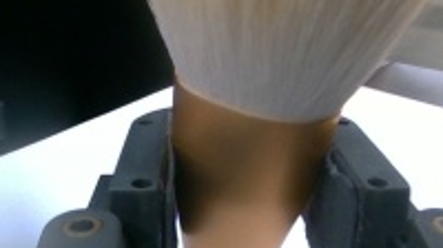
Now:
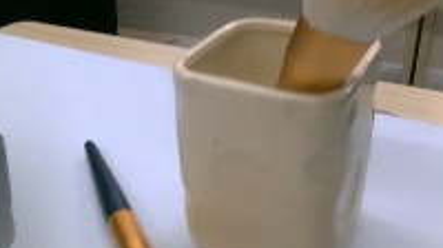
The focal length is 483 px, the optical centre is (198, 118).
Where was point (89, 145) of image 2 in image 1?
out of view
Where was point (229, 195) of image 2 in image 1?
out of view
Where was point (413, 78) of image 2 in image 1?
out of view
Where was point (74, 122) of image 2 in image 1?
hidden
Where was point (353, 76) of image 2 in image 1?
out of view
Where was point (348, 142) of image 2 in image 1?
out of view
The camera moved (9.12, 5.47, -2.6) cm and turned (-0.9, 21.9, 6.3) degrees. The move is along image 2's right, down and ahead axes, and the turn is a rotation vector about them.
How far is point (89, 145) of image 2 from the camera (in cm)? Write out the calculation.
In image 1: out of view, so can't triangulate
Estimated depth ≈ 35.3 cm
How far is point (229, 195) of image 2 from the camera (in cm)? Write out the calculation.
In image 1: out of view, so can't triangulate
Estimated depth ≈ 22.6 cm
